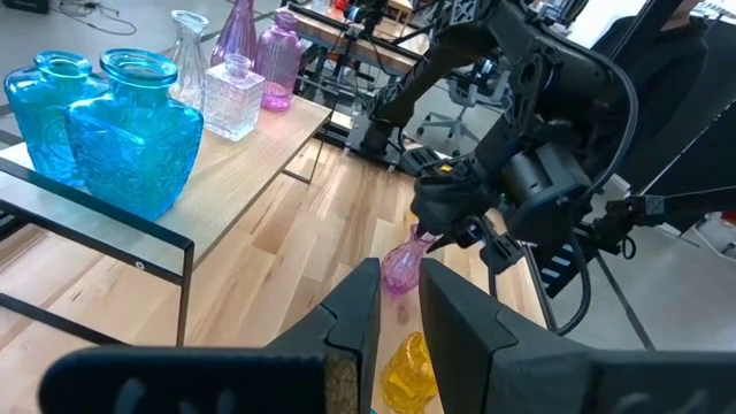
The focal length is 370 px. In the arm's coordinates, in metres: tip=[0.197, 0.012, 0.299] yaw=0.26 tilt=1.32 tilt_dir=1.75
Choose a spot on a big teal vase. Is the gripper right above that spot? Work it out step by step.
Big teal vase: pixel (133, 128)
Going straight down, the gripper lands: below the image
Error right in the image ≈ -0.156 m
Error up in the image ≈ 0.157 m
Image right, in the arm's axes = (cos(yaw), sin(yaw)) = (cos(0.26), sin(0.26)) = (0.966, 0.257)
Image up, in the arm's axes = (-sin(yaw), cos(yaw)) = (-0.257, 0.966)
Move = error right × image right + error up × image up = -0.156 × (0.966, 0.257) + 0.157 × (-0.257, 0.966) = (-0.191, 0.112) m
Goal = tip + move = (0.197, 0.012) + (-0.191, 0.112) = (0.006, 0.124) m
Length of the move = √((-0.191)² + 0.112²) = 0.221 m
Lined up (within 0.02 m)? 0.221 ≥ 0.02, so no
